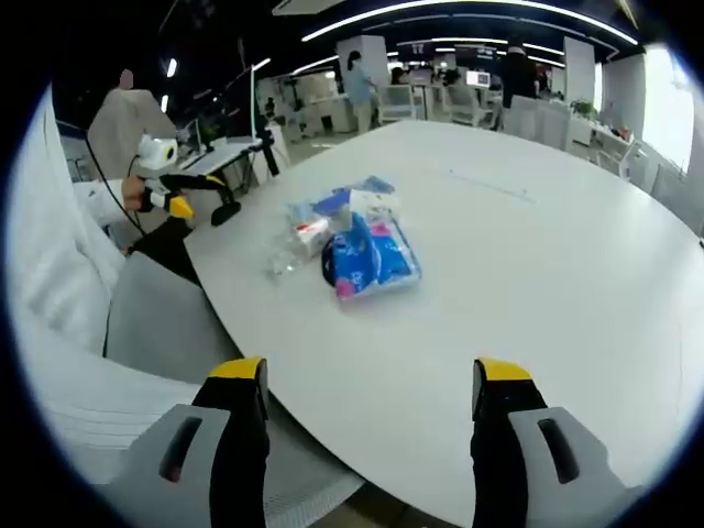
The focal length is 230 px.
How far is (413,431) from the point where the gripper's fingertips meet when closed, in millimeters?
129

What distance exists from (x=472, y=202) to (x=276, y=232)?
408 millimetres

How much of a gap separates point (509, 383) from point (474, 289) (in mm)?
231

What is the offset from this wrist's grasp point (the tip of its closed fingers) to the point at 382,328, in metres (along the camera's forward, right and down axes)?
(0.143, 0.010, 0.032)

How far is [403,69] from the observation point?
2.357 metres

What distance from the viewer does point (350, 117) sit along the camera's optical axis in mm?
3748

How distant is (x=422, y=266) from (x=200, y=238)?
0.565 m

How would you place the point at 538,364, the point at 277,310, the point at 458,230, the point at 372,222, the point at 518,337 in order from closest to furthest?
the point at 538,364, the point at 518,337, the point at 277,310, the point at 372,222, the point at 458,230

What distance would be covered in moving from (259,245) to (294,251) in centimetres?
10.3

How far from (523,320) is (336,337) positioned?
9.35 inches

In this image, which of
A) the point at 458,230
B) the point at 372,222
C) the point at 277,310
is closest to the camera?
the point at 277,310

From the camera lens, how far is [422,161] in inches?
24.46

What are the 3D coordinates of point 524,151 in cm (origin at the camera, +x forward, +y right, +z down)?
(64.2, 58.3, -38.4)

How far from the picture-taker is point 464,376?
0.680ft

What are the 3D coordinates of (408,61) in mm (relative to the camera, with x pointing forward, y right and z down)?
(2620, 679, -3029)

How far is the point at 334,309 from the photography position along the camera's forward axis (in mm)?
300

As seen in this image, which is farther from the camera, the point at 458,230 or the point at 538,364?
the point at 458,230

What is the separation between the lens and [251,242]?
1.473 ft

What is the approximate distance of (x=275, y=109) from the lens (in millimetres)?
4359

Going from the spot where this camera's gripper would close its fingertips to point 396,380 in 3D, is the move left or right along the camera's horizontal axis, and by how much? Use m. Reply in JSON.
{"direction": "right", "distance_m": 0.022}

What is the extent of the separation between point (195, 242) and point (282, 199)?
10.72 inches

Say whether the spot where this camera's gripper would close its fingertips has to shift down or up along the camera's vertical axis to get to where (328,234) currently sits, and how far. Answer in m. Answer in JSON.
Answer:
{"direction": "up", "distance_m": 0.089}

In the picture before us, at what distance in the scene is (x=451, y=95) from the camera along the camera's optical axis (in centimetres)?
221.5

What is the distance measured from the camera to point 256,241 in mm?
448

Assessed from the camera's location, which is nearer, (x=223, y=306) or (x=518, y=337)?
(x=518, y=337)

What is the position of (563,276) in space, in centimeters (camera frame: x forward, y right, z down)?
(26.4, 31.1, 3.2)

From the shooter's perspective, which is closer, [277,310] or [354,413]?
[354,413]
